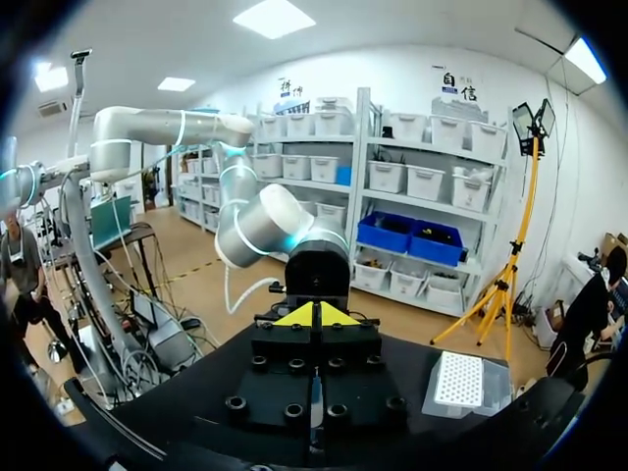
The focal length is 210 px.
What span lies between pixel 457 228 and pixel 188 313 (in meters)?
2.54

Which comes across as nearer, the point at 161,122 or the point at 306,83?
the point at 161,122

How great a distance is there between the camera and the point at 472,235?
160.1 cm

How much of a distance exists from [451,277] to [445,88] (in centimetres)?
182.9

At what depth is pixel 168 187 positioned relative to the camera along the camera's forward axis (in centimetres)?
439.2

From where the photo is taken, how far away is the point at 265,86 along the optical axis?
7.918 ft

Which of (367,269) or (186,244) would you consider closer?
(367,269)

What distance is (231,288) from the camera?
1780 millimetres

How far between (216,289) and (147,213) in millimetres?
4203

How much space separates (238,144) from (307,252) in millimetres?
530

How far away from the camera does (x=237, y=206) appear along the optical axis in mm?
386

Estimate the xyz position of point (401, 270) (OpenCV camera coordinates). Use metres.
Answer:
(0.763, 0.376, 1.757)

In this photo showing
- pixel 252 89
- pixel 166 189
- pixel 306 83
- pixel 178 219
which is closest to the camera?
pixel 306 83

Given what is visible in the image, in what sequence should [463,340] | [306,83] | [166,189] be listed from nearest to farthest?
[463,340]
[306,83]
[166,189]

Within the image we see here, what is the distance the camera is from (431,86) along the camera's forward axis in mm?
1441

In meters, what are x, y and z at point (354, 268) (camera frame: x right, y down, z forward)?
(0.318, 0.342, 1.765)

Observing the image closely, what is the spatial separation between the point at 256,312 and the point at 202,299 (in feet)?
1.75

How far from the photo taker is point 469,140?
1128 mm

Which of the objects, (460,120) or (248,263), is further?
(460,120)

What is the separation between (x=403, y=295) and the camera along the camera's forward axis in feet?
5.22

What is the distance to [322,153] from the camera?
2.17m

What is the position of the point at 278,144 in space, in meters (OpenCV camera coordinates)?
(-0.498, -1.052, 2.405)

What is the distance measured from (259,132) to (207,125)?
71.57 inches
